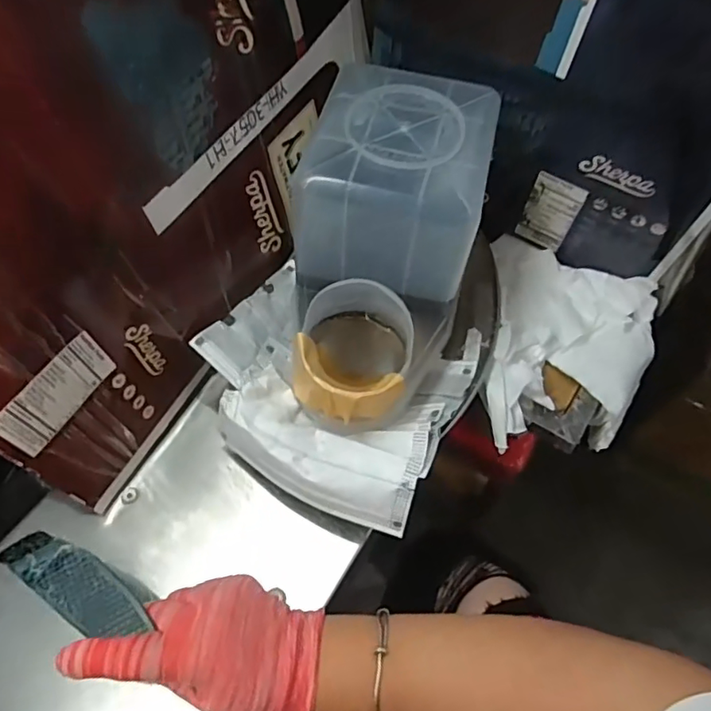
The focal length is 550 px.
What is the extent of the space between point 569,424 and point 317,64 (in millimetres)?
376

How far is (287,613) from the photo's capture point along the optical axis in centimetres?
36.1

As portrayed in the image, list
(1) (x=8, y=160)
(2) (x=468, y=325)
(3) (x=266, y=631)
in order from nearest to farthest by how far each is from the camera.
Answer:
(1) (x=8, y=160), (3) (x=266, y=631), (2) (x=468, y=325)

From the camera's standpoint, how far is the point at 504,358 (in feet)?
1.52

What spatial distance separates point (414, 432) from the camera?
0.41 m

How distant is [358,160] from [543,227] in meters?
0.23

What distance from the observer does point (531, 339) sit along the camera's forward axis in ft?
1.60

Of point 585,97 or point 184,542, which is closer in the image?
point 585,97

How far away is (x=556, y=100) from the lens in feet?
1.38

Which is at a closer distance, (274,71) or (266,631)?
(266,631)

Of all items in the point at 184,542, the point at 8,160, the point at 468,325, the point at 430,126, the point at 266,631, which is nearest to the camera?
the point at 8,160

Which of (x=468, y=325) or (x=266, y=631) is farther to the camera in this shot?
(x=468, y=325)

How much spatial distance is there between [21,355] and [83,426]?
7.9 centimetres

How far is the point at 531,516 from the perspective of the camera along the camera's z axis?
1.12 metres

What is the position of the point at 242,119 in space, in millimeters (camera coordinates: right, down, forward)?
(-86, -181, 419)

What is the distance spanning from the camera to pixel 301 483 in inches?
15.95

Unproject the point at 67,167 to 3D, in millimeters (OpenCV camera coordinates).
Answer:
(-162, -106, 306)

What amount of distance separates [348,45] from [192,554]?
56.5cm

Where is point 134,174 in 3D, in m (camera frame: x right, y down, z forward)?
(-0.141, -0.115, 0.348)

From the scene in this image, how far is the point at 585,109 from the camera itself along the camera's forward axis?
16.27 inches

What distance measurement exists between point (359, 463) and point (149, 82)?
0.29m

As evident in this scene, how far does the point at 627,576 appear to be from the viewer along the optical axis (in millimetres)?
1039

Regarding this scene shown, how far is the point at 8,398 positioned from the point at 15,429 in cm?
2.3
